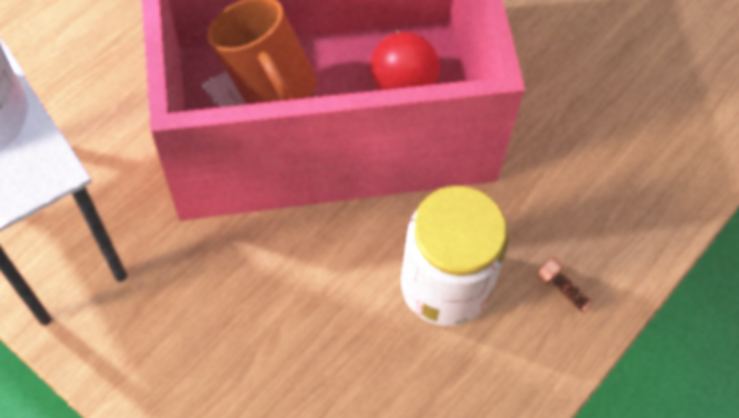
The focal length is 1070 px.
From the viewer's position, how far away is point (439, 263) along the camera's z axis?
2.773 feet

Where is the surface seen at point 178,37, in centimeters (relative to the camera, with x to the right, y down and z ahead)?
(-18.6, -16.8, 105.4)

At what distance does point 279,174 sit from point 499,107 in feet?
0.661

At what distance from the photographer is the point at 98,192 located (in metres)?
1.007

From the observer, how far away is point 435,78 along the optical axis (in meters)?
1.022

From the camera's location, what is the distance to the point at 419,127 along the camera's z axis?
0.901m

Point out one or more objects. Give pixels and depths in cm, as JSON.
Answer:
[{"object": "jar", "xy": [453, 256], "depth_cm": 84.8}, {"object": "bolt", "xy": [564, 283], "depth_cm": 96.1}]

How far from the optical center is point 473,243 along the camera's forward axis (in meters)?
0.853

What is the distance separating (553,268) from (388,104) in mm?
228

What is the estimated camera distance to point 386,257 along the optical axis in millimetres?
986

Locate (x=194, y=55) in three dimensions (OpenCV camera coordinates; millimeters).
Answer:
(-172, -153, 1070)

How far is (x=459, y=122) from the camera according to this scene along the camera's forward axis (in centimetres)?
90.2

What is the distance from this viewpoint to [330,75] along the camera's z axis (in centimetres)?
106.4
